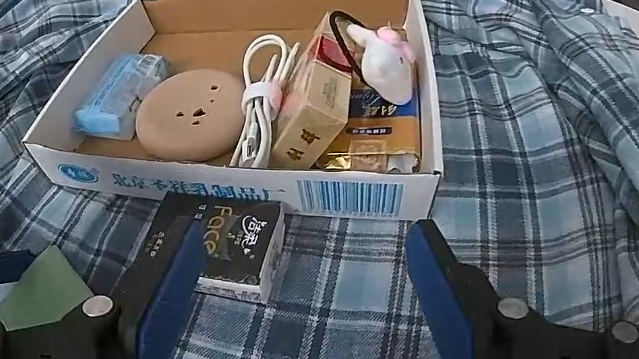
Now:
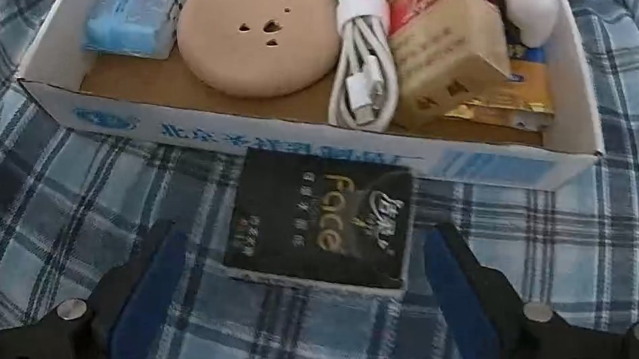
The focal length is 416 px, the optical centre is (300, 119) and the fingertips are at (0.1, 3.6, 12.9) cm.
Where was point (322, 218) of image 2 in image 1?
[206, 233]
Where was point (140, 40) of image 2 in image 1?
[109, 124]
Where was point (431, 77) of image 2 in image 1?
[288, 130]
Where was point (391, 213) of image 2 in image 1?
[256, 230]
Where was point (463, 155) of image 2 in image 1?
[311, 184]
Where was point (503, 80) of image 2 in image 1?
[340, 126]
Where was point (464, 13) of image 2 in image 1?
[310, 80]
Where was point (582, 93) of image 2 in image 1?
[430, 132]
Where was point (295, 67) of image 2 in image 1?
[211, 139]
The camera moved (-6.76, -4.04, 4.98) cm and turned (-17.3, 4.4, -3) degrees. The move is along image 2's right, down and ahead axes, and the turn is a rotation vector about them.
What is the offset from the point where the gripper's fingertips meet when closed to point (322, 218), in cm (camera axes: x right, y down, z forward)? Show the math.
Same point in image 1: (206, 233)
Lens distortion: small
Corrected for the turn = (206, 233) rotated by (17.3, -4.4, 3) degrees = (173, 100)
Parallax in x = 173 - 322 = -149 px
Pixels from centre = 173 - 300 = -127 px
Depth = (focal length * move right - pixels from centre * move ahead) / parallax = (416 * (-6.76) - (-127) * 4.98) / (-149) = (-2812.16 - (-632.46)) / (-149) = -2179.7 / (-149) = 14.6 cm
Right of the camera = (x - centre x) * depth / focal length = (322 - 300) * 14.6 / 416 = 0.8 cm
Down from the camera = (y - centre y) * depth / focal length = (218 - 119) * 14.6 / 416 = 3.5 cm
From the fingertips = (right, down, depth) - fingertips = (0.8, 3.5, 14.6) - (0.1, 3.6, 12.9) = (0.7, -0.1, 1.7) cm
Would closing now pinch that exact spot? no
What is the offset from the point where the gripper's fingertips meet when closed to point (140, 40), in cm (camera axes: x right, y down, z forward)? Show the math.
Same point in image 1: (109, 124)
Lens distortion: too large to triangulate
Estimated depth ≈ 18.1 cm
Right of the camera ≈ -7.5 cm
Down from the camera ≈ -3.7 cm
From the fingertips = (right, down, depth) - fingertips = (-7.5, -3.7, 18.1) - (0.1, 3.6, 12.9) = (-7.6, -7.3, 5.2) cm
Would closing now pinch that exact spot? no
